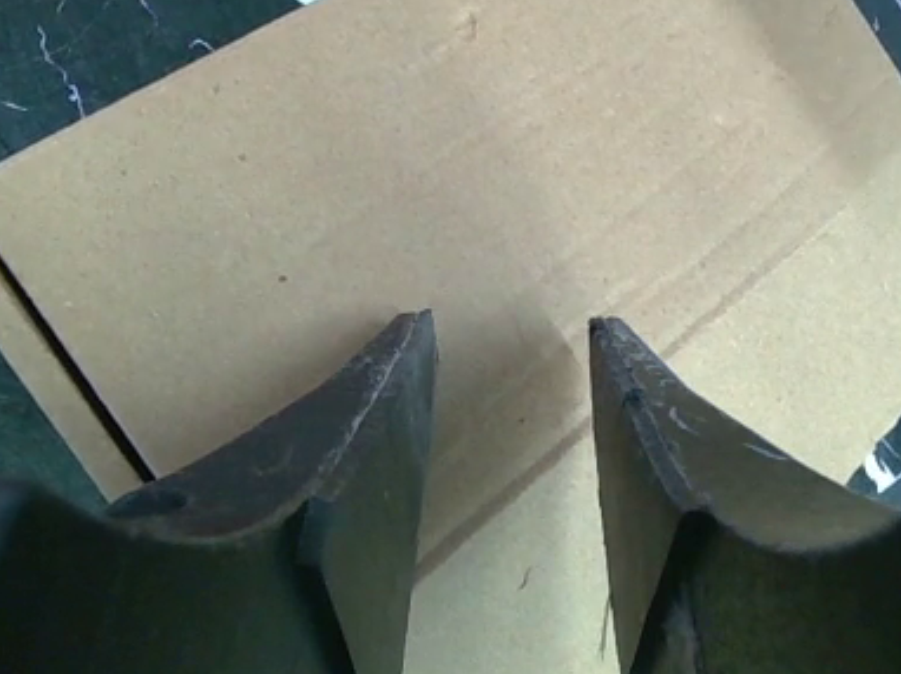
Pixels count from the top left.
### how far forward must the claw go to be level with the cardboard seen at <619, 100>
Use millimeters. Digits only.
52

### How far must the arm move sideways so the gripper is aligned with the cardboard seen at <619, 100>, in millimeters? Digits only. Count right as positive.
21

